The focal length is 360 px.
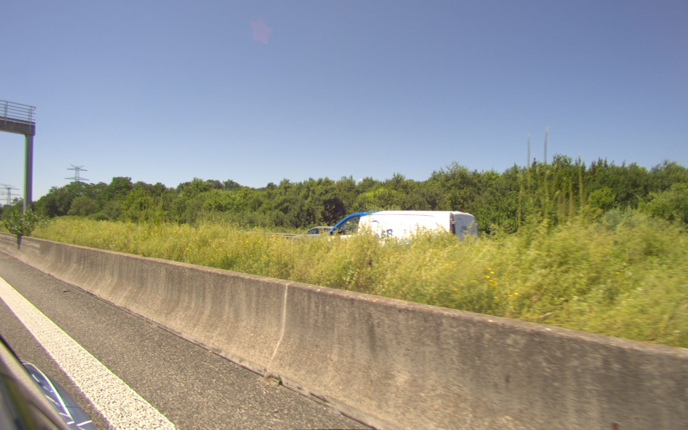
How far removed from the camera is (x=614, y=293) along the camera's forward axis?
8.37ft

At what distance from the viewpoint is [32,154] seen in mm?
22784

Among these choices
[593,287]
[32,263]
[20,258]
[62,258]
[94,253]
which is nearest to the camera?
[593,287]

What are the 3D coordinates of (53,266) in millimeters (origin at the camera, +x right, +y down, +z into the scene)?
(-7558, 1361, 9460)

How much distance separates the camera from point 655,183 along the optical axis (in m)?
43.7

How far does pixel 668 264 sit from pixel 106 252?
27.1 feet

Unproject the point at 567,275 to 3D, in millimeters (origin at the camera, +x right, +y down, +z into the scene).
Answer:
(1872, 489, 2924)

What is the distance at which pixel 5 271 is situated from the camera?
10.4 meters

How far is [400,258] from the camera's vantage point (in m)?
4.18

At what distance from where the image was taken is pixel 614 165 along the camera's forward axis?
51.9 meters

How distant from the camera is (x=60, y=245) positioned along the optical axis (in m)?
9.56

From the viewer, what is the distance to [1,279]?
8.89 m

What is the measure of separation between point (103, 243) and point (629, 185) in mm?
56752

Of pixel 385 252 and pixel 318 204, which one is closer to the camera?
pixel 385 252

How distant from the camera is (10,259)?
43.5 feet

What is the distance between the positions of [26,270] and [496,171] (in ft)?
200

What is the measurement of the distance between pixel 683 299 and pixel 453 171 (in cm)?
5951

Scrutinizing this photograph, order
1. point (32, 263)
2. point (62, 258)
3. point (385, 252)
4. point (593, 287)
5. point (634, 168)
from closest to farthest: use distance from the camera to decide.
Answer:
point (593, 287)
point (385, 252)
point (62, 258)
point (32, 263)
point (634, 168)

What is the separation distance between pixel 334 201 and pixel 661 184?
53568 millimetres

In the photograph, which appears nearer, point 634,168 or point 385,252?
point 385,252

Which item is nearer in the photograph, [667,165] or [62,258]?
[62,258]

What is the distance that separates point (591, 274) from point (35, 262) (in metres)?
13.9

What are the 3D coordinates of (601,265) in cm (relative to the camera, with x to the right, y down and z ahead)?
(207, 39, 281)
